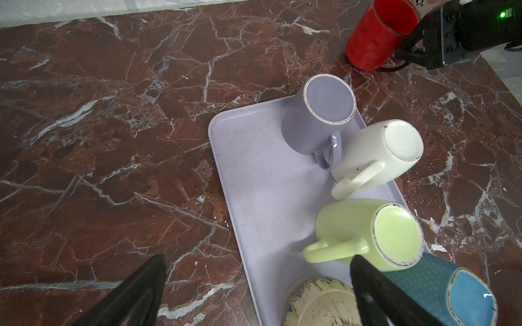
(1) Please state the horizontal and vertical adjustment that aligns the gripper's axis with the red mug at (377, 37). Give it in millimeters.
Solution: You'd move 210 millimeters right and 127 millimeters up.
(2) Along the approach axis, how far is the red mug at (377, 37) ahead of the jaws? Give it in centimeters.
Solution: 31.4 centimeters from the fingertips.
